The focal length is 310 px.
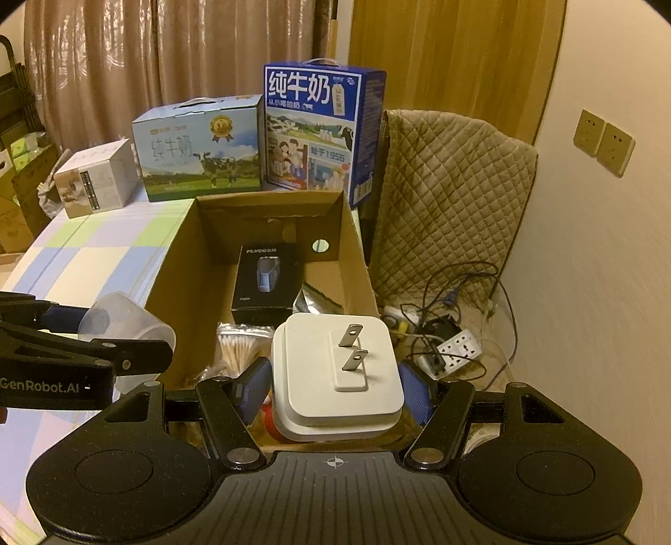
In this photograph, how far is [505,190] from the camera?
672 mm

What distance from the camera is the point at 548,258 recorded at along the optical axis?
0.630m

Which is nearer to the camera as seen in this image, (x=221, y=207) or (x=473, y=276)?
(x=221, y=207)

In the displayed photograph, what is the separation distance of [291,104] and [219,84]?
1.027m

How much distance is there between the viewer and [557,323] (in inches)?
23.34

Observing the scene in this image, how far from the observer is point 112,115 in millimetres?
1173

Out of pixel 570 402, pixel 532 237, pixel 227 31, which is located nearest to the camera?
pixel 570 402

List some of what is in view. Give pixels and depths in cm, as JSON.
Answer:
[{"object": "open cardboard box", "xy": [185, 252], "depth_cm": 35.8}, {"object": "white plug adapter", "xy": [336, 373], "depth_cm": 12.3}]

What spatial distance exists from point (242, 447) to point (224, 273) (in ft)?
1.437

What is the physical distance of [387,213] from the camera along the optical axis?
2.314ft

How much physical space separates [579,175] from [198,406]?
29.91 inches

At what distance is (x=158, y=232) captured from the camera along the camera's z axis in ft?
1.784

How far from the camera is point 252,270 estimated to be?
41.6cm

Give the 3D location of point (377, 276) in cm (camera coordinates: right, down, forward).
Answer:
(11.3, -3.9, 81.1)

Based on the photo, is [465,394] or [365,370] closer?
[465,394]

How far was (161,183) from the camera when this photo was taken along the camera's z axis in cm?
58.7

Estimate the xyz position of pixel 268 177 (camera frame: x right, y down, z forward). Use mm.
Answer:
(-149, -256, 668)

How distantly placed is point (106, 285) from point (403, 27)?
2.462 ft
